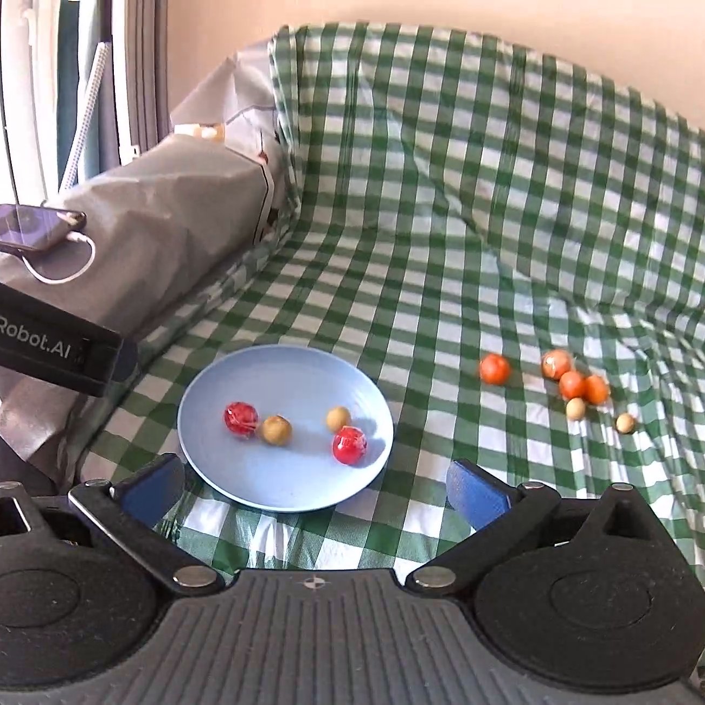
- In a selfie-style mirrored version of this photo, is the green-and-white checked cloth located at x=489, y=197 on the left side?
- Yes.
- With the camera turning rightward, would whatever is at the centre of the current view leave the shot earlier or later than the green-and-white checked cloth located at x=489, y=197?
- Earlier.
